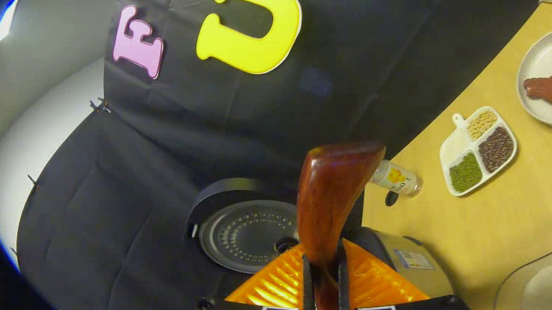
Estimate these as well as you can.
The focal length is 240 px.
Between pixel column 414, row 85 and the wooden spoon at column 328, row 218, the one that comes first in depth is the wooden spoon at column 328, row 218.
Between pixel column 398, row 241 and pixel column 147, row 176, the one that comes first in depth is pixel column 398, row 241.
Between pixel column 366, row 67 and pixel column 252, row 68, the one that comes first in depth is pixel column 366, row 67.
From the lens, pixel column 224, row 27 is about 609 mm away.
